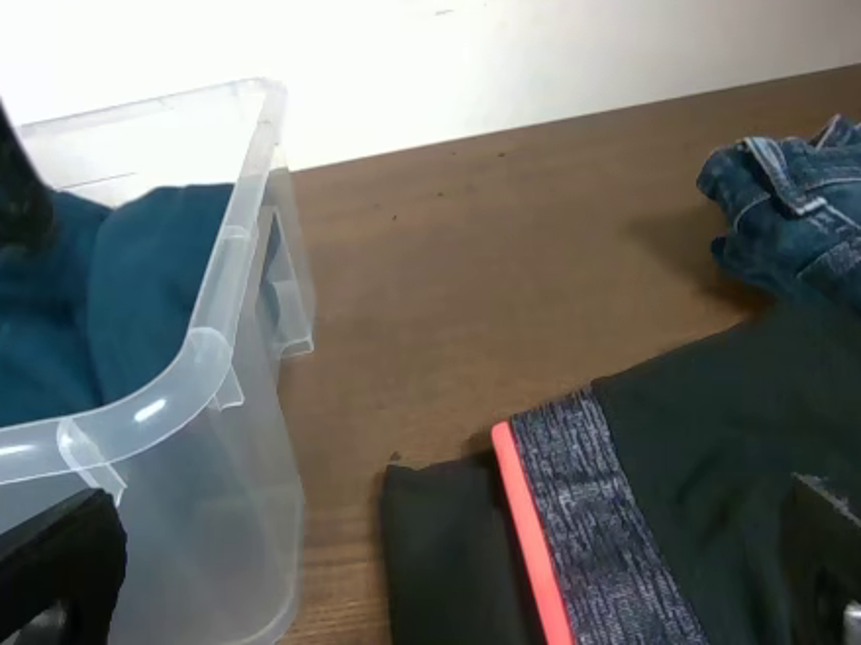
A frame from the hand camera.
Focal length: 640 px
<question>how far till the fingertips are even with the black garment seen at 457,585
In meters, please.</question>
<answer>0.095 m.</answer>
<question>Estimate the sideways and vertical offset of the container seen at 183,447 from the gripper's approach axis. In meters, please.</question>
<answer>Shift 0.065 m left and 0.038 m down.</answer>
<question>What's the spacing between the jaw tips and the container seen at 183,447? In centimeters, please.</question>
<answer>Approximately 10.0 cm.</answer>
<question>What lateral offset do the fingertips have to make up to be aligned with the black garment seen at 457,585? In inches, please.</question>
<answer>Just about 0.5 in right.</answer>
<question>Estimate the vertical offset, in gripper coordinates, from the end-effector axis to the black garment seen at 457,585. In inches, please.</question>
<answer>It's 4.9 in down.</answer>
